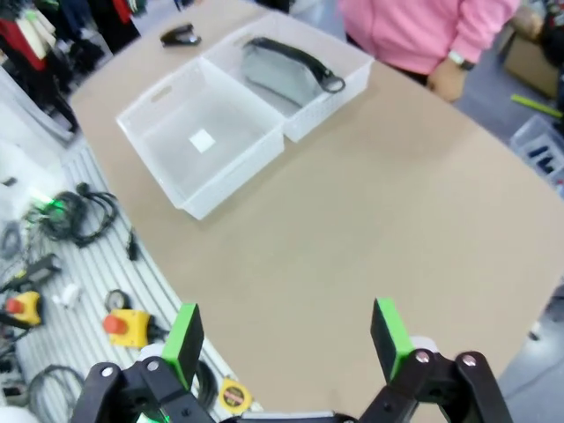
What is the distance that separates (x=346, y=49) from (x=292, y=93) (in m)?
0.139

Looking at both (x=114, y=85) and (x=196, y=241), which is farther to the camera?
(x=114, y=85)

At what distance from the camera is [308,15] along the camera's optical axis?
7.188ft

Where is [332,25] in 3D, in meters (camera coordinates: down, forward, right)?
(-1.451, 2.089, 0.379)

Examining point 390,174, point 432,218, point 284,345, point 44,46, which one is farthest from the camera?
point 44,46

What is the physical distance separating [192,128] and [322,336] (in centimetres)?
46.0

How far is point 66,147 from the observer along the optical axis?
1977 millimetres

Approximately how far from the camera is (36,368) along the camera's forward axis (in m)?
0.598

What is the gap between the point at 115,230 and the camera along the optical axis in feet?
2.367

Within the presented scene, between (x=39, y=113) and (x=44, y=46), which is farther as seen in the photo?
(x=39, y=113)

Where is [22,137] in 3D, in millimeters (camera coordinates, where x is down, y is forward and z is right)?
(-496, 1465, -1607)

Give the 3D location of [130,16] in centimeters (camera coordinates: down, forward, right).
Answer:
(-120.0, 148.4, -90.0)

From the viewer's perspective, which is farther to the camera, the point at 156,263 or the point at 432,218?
the point at 156,263

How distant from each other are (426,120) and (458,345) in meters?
0.387

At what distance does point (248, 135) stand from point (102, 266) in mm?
471

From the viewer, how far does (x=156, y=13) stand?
7.758 ft

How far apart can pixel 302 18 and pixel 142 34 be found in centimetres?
135.5

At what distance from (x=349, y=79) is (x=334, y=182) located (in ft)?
0.598

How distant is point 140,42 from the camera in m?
0.820

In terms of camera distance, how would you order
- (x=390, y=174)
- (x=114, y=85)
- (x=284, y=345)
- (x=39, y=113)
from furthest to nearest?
(x=39, y=113), (x=114, y=85), (x=390, y=174), (x=284, y=345)

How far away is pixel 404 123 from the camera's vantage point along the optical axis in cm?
53.1

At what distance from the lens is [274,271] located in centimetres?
46.8

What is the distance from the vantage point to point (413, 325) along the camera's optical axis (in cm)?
39.9
